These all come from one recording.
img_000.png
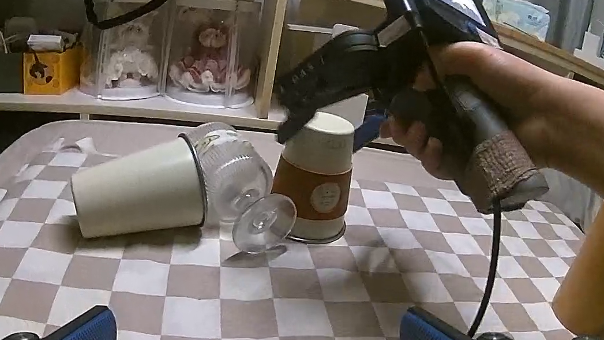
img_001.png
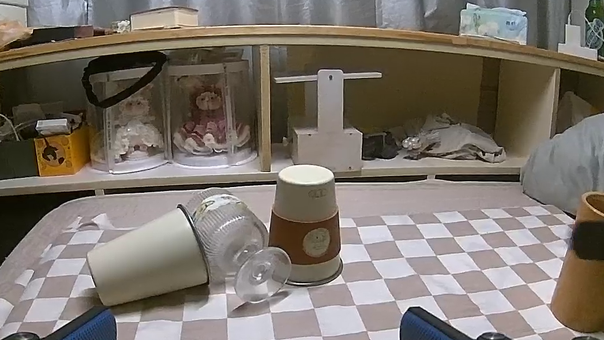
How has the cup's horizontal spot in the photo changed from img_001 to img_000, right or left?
left
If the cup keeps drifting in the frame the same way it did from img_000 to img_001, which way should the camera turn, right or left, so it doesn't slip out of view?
right
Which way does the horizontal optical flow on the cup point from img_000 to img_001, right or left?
right
